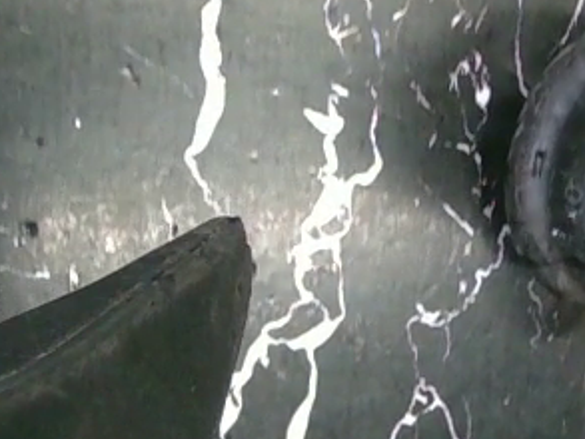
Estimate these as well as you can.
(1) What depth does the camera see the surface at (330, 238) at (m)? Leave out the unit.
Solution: 0.289
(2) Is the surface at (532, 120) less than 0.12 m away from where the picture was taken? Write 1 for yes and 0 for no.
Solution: 0
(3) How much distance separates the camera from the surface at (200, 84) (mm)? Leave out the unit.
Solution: 262
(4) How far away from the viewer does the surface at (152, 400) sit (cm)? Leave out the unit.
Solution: 11.8
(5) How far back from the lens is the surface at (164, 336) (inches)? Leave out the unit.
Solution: 4.7
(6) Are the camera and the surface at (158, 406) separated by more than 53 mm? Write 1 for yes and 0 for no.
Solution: 1
